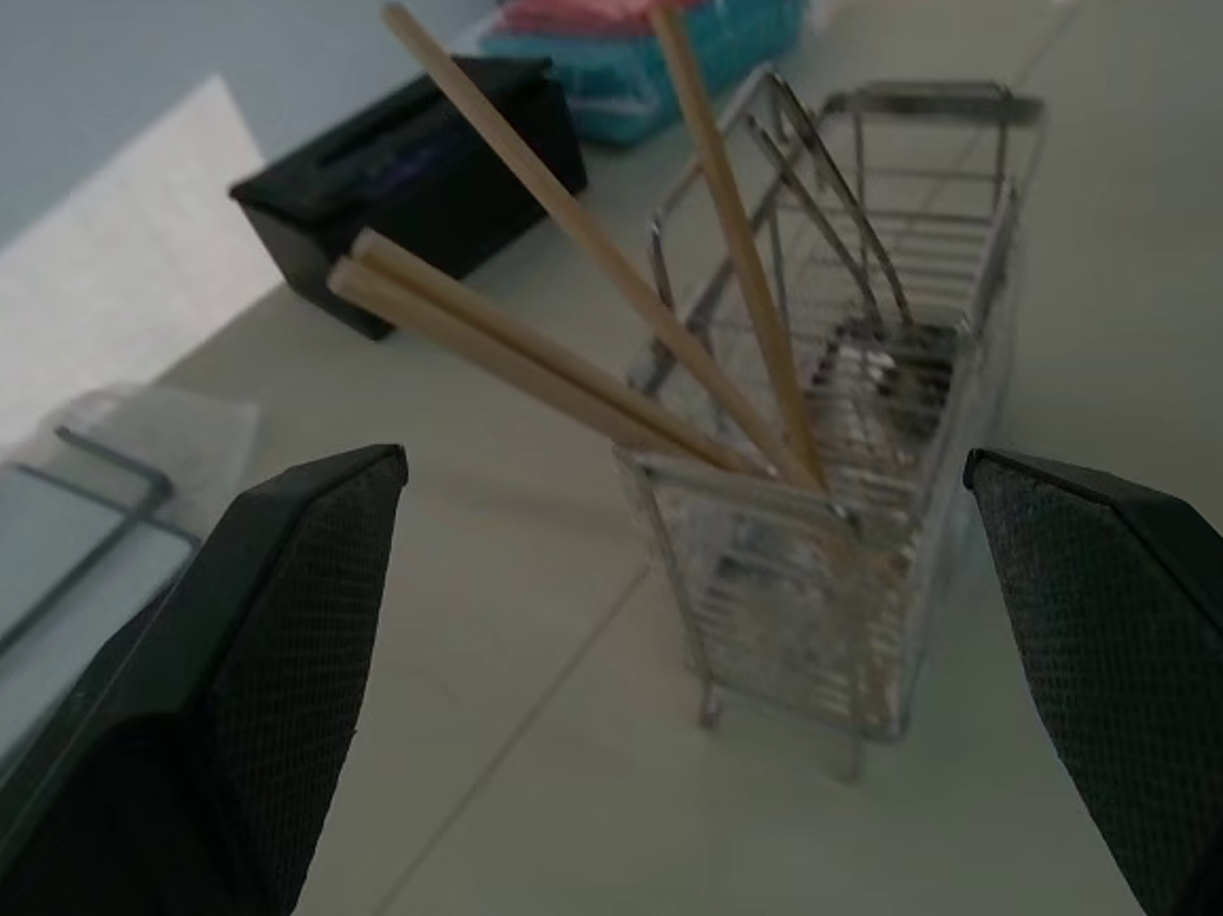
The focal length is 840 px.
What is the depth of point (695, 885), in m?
0.27
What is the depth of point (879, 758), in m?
0.28
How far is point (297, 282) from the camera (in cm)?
56.9
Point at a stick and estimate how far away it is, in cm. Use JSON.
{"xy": [684, 345], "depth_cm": 20.5}
